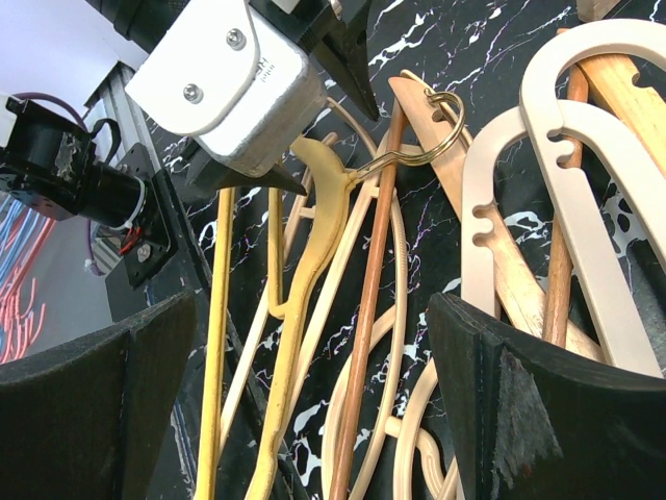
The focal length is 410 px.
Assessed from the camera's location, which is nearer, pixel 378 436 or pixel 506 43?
pixel 378 436

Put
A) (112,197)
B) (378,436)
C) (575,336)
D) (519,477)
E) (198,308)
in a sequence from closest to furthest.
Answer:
(519,477)
(575,336)
(378,436)
(198,308)
(112,197)

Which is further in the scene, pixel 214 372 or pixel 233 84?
pixel 214 372

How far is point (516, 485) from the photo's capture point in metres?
0.085

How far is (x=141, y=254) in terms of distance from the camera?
0.427m

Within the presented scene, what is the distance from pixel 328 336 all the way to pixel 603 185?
7.35 inches

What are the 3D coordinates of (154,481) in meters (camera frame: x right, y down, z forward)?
(-0.144, 0.183, 0.325)

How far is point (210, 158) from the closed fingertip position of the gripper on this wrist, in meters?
0.079

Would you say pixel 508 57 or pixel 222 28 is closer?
pixel 222 28

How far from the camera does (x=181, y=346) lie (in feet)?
0.438

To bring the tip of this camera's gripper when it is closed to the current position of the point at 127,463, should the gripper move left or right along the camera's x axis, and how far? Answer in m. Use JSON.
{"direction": "left", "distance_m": 0.041}

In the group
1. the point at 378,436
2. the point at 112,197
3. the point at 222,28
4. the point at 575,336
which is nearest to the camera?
the point at 222,28

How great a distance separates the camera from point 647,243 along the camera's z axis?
7.84 inches

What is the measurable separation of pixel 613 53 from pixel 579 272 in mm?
119

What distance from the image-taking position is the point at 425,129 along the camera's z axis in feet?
0.824

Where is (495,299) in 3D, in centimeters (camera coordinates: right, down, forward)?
(7.7, 2.2, 19.3)

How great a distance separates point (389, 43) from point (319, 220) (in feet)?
0.580

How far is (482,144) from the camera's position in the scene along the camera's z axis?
8.29 inches

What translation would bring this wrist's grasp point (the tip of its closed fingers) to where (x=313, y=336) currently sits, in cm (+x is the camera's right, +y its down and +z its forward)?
(-0.4, 3.4, 10.2)

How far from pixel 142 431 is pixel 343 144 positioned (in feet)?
0.877

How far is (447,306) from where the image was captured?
0.421ft

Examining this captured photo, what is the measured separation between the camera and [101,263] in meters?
0.484

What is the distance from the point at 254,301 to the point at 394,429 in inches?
6.00

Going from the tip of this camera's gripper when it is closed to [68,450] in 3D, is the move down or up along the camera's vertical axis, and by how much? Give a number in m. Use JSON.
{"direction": "down", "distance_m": 0.019}

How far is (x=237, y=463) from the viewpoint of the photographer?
0.291m

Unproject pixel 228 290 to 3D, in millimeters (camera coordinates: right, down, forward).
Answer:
(-90, 31, 349)

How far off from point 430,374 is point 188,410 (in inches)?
8.35
